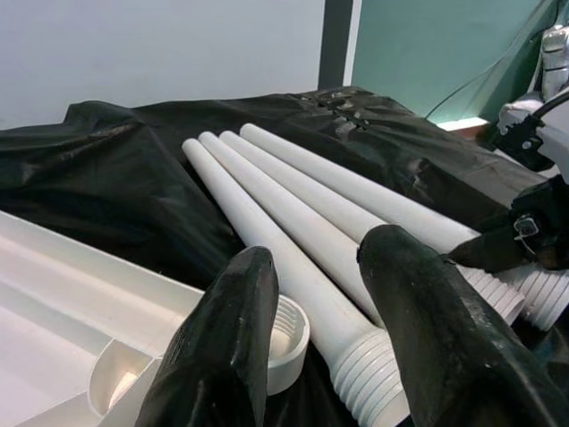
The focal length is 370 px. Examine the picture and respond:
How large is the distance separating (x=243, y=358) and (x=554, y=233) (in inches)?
9.52

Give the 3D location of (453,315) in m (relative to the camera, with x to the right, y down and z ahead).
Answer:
(0.029, 0.017, 0.061)

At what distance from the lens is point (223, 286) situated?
7.4cm

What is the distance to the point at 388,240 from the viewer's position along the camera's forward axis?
8.7 centimetres

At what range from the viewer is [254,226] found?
319 mm

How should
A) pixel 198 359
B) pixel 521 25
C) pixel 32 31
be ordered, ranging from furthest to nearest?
pixel 521 25
pixel 32 31
pixel 198 359

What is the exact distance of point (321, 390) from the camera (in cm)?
22.6

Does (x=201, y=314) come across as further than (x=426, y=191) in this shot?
No

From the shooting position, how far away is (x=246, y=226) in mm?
324

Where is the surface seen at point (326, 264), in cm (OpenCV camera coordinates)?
(3.3, 4.0, 28.2)

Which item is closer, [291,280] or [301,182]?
[291,280]

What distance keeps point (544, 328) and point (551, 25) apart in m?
1.165

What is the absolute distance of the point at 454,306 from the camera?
62 millimetres

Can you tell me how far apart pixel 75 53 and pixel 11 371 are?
47.5 centimetres

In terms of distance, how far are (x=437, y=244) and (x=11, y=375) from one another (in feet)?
1.025

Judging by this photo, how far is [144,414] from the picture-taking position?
0.190 ft

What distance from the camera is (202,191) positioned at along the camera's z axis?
0.398 meters

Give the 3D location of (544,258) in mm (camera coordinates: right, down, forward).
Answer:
(170, 29, 234)

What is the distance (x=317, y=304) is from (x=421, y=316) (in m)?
0.184

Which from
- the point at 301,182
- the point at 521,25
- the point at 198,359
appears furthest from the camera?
the point at 521,25

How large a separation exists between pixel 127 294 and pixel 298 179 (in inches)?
7.64

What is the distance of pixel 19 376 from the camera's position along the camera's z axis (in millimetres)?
227

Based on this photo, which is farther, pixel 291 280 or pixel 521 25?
pixel 521 25
